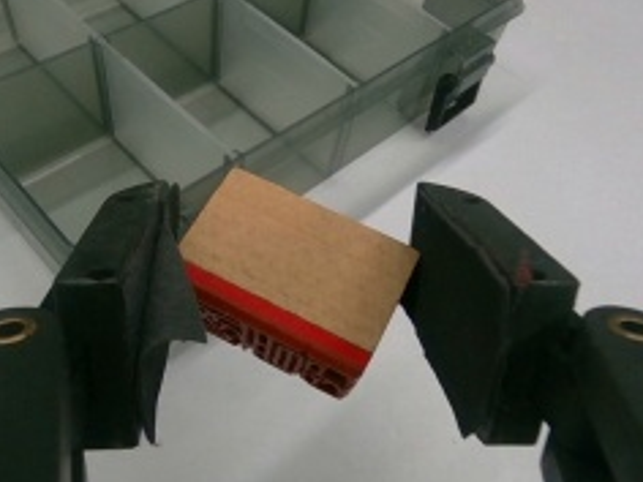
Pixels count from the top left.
Which is closer: the surface at <132, 475>, the surface at <521, 303>?

The surface at <521, 303>

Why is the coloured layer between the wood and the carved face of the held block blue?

The coloured layer is red rather than blue.

please estimate depth for the small wooden stamp block at <295, 270>

~3.9 inches

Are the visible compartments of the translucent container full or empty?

The visible compartments are empty.

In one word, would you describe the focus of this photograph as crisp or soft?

Soft

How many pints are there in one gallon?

Eight pints

distance camera the surface at <162, 200>

~3.8 inches

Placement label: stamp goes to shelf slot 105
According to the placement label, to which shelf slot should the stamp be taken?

The stamp should be taken to shelf slot 105.

Tell me the distance from the camera to the surface at <317, 191>.

~8.4 inches

